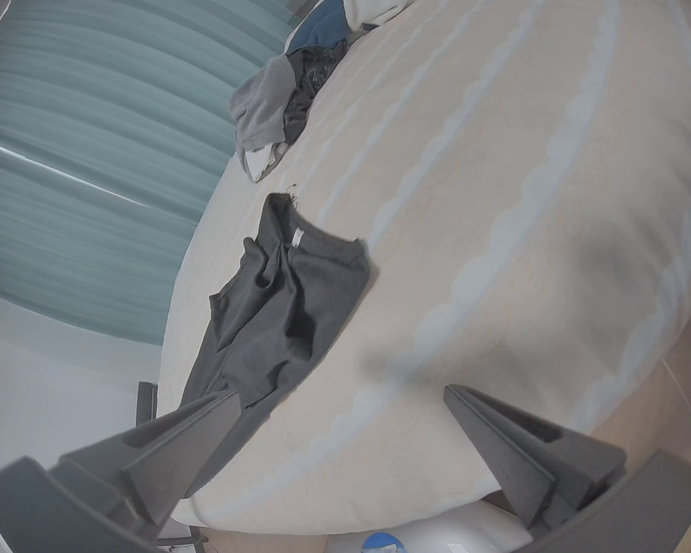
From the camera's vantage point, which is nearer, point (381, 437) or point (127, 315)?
point (381, 437)

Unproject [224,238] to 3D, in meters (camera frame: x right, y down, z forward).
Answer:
(-0.284, -0.090, 0.492)

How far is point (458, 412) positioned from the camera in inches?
3.05

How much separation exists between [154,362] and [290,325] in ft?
9.335

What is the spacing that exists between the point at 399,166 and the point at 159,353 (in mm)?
2993

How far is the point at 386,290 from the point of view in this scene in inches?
5.27

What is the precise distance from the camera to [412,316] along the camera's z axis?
11.7 cm

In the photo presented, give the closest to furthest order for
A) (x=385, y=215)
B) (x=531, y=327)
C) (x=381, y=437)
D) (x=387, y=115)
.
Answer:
(x=531, y=327)
(x=381, y=437)
(x=385, y=215)
(x=387, y=115)

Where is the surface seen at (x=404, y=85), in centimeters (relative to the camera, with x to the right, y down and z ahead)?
(5.9, -18.5, 17.9)

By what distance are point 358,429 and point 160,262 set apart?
214.4 centimetres

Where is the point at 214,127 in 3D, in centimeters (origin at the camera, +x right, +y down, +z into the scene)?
(-83.7, -97.1, 118.5)

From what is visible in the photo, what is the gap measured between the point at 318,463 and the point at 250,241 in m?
0.254

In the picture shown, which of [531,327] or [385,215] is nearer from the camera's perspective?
[531,327]

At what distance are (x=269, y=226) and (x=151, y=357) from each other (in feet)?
9.216

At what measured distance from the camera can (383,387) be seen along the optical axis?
0.116 meters

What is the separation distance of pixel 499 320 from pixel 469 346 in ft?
0.055

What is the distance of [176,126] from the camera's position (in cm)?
106.3

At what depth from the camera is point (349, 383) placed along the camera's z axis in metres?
0.132

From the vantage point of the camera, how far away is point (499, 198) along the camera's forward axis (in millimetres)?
99

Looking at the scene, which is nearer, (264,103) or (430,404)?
(430,404)

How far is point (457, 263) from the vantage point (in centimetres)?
10.7

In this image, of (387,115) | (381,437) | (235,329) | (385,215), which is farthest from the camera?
(235,329)

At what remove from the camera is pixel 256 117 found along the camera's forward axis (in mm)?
306
